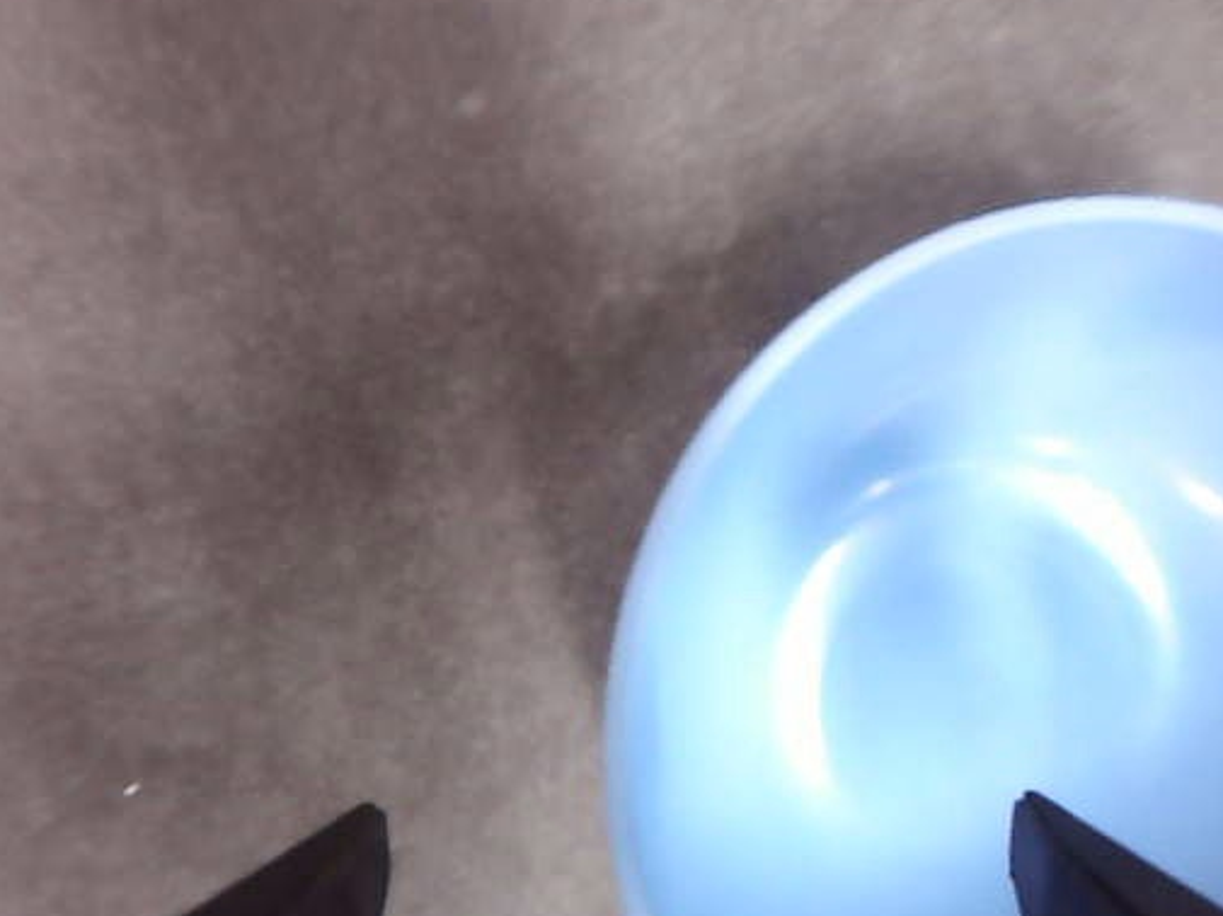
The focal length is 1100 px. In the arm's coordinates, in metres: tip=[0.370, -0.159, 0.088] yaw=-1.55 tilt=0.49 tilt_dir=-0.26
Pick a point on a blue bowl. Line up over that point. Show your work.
Blue bowl: at (1076, 514)
Where the gripper would land: (687, 808)
Offset right in the picture ≈ 0.067 m
Offset up in the picture ≈ 0.044 m
Picture right, in the arm's axes = (cos(yaw), sin(yaw)) = (cos(-1.55), sin(-1.55)) = (0.021, -1.000)
Picture up, in the arm's axes = (-sin(yaw), cos(yaw)) = (1.000, 0.021)
Move = offset right × picture right + offset up × picture up = 0.067 × (0.021, -1.000) + 0.044 × (1.000, 0.021) = (0.045, -0.066) m
Goal = tip + move = (0.370, -0.159) + (0.045, -0.066) = (0.415, -0.225) m
Distance to move = √(0.045² + (-0.066)²) = 0.080 m
Lined up before moving (within 0.02 m)? 0.080 ≥ 0.02, so no
